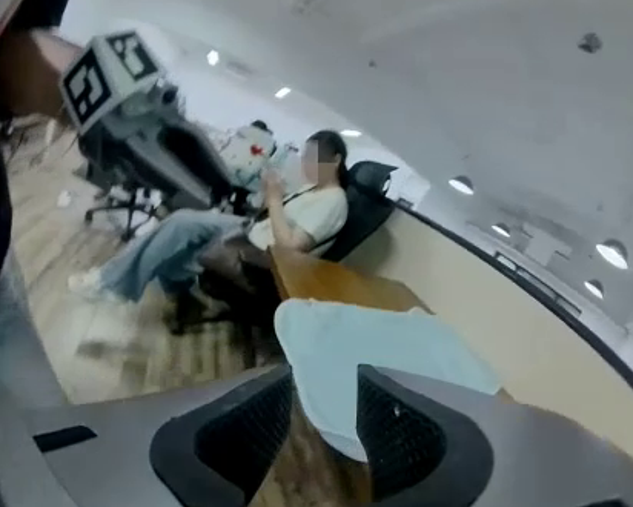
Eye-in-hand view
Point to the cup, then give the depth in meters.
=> No cup in view, so I can't say.
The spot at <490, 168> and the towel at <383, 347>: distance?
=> 5.317 metres
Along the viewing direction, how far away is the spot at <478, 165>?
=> 4.209 metres
